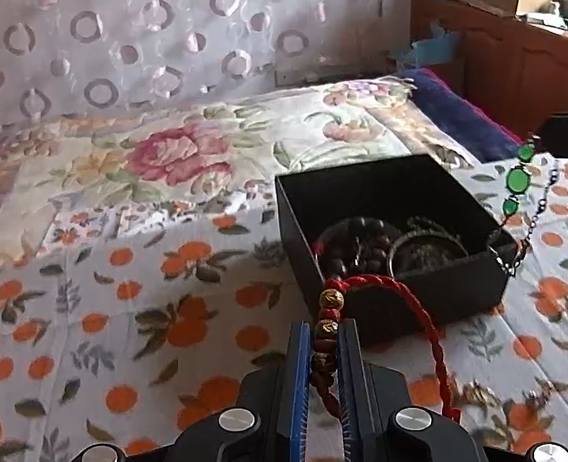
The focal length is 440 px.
Checking: how far is pixel (434, 170) from my camera right now?
[A] 4 centimetres [B] 16 centimetres [C] 8 centimetres [D] 33 centimetres
D
Seen from the camera, which is farther off, pixel (532, 266) or pixel (254, 144)?
[A] pixel (532, 266) [B] pixel (254, 144)
B
How far away from the viewer does pixel (86, 58) sit?
[A] 177 centimetres [B] 545 centimetres [C] 375 centimetres [D] 257 centimetres
A
distance camera pixel (547, 48)
[A] 18 centimetres [B] 35 centimetres [C] 68 centimetres [D] 133 centimetres
D
Find the distance between pixel (215, 167) and pixel (532, 266).
[A] 82 centimetres [B] 45 centimetres
A
Give me the direct distance from pixel (254, 144) to pixel (434, 170).
[A] 82 centimetres [B] 46 centimetres [C] 257 centimetres [D] 145 centimetres
A
At what distance from the camera does pixel (302, 39) appear?
[A] 201 centimetres [B] 427 centimetres
A
Quick one: depth of pixel (215, 167)?
[A] 103 centimetres [B] 169 centimetres
A
